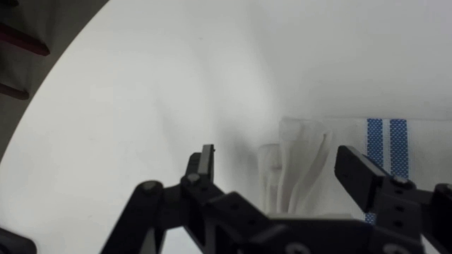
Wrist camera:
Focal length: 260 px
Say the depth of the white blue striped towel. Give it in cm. 17.4
